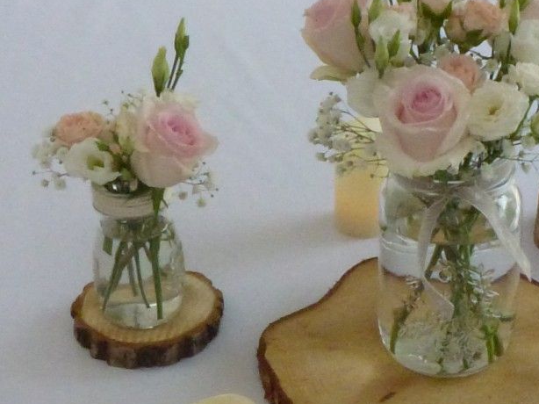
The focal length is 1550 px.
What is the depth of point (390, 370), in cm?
106.8
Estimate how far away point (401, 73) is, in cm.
94.0
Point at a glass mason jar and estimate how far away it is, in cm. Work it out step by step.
Pixel: (448, 270)
Edges: (437, 376), (458, 181)
Size in the image = √((458 − 437)² + (376 − 181)²) = 196 px
True size ≈ 13.3 cm
Distance = focal length × true size / size in the image = 1550 × 13.3 / 196 = 105.2 cm
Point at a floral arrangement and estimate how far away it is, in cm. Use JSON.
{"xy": [442, 118], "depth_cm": 92.3}
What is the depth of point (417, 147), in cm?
93.7
